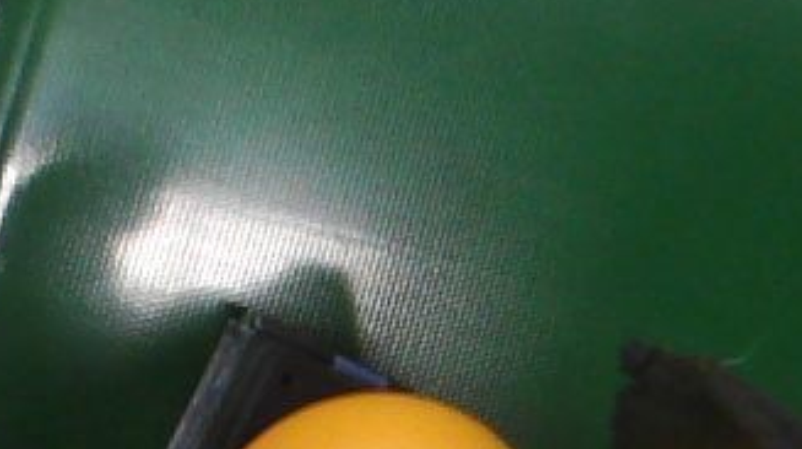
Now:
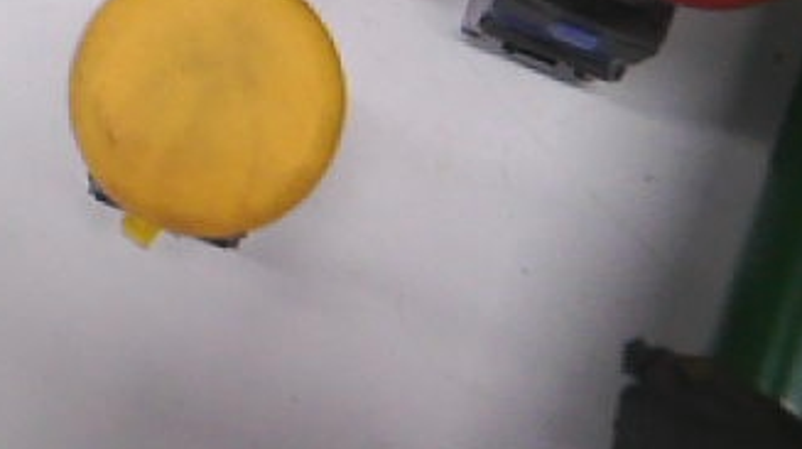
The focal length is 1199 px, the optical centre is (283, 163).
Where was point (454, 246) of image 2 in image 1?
out of view
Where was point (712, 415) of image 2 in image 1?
on the gripper
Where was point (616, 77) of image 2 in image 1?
out of view
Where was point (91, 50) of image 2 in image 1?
out of view
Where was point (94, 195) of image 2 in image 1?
out of view
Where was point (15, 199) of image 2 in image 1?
out of view
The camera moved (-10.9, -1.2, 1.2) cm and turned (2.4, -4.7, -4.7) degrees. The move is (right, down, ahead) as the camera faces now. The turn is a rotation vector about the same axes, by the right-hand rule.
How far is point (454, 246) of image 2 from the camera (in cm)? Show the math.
Same point in image 1: out of view, so can't triangulate
Estimated depth ≈ 24.1 cm
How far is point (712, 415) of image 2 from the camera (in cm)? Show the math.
Same point in image 1: it moves with the camera, so can't triangulate
Estimated depth ≈ 10.2 cm
